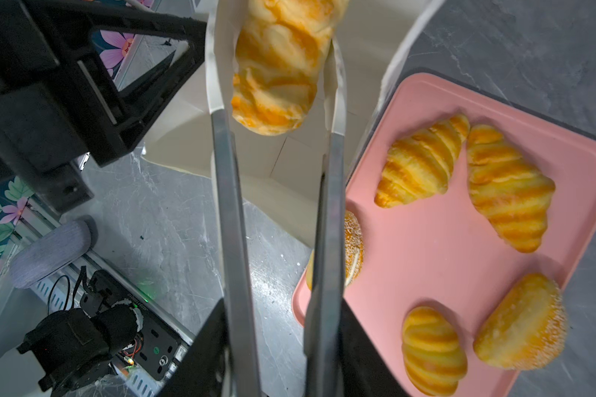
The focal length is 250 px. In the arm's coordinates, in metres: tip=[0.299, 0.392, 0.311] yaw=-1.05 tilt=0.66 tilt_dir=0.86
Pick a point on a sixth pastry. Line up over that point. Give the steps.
Sixth pastry: at (282, 45)
Spot straight below the gripper: (277, 309)
Offset right in the image ≈ -0.003 m
Offset up in the image ≈ 0.113 m
Image right, in the arm's axes = (cos(yaw), sin(yaw)) = (cos(-1.05), sin(-1.05)) = (0.498, -0.867)
Image up, in the arm's axes = (-sin(yaw), cos(yaw)) = (0.867, 0.498)
Move = offset right × image right + offset up × image up = -0.003 × (0.498, -0.867) + 0.113 × (0.867, 0.498) = (0.096, 0.059) m
New position = tip + move = (0.299, 0.392) + (0.096, 0.059) = (0.395, 0.451) m
Distance to move = √(0.096² + 0.059²) = 0.113 m
Lined up already (within 0.02 m)? 0.113 ≥ 0.02, so no
